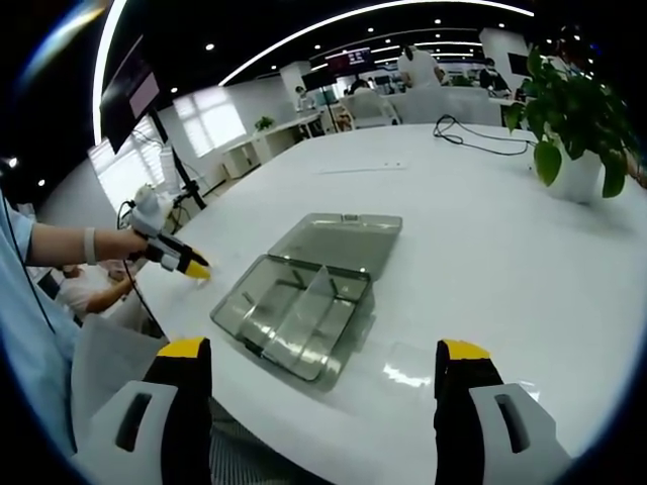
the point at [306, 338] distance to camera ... 8.6 in
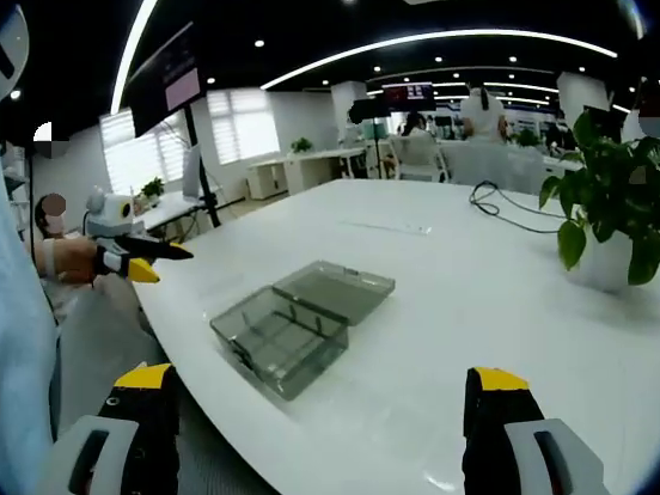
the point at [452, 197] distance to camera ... 33.2 in
